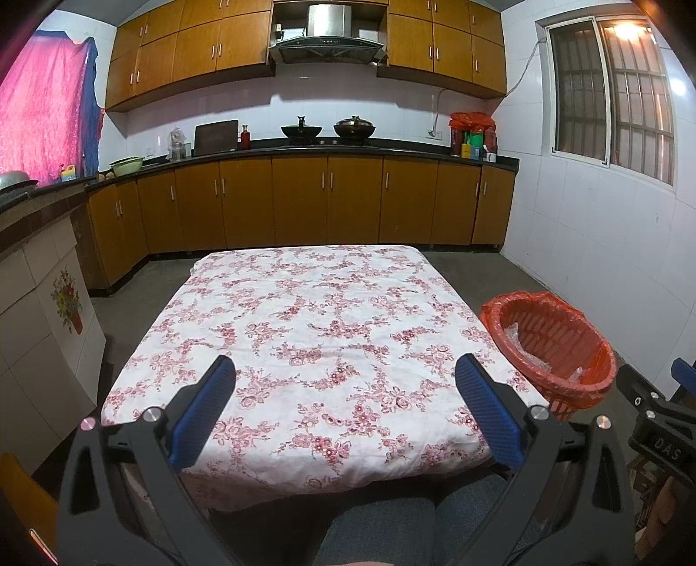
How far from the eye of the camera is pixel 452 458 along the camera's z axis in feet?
0.69

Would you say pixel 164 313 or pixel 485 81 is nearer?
pixel 164 313

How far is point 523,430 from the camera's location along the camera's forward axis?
0.196ft

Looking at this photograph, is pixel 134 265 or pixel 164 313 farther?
pixel 134 265

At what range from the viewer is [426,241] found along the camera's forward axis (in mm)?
2010

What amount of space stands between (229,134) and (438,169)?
1.75 m

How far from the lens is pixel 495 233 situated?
6.651 feet

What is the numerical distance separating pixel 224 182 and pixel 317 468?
73.30 inches

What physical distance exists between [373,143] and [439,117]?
2.309 feet

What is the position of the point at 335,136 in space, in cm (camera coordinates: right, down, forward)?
(-9.3, -121.9, 196.6)

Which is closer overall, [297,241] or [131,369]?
[131,369]

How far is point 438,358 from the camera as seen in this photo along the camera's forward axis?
12.42 inches

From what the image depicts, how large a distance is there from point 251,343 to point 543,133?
89.20 inches

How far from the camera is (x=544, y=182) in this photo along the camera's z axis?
4.836 feet

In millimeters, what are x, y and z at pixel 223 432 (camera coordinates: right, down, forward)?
(-125, 149, 219)

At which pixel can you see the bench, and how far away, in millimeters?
[305, 312], 404 millimeters

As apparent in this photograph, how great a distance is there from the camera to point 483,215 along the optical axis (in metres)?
1.94

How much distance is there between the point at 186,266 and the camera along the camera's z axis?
5.667 ft
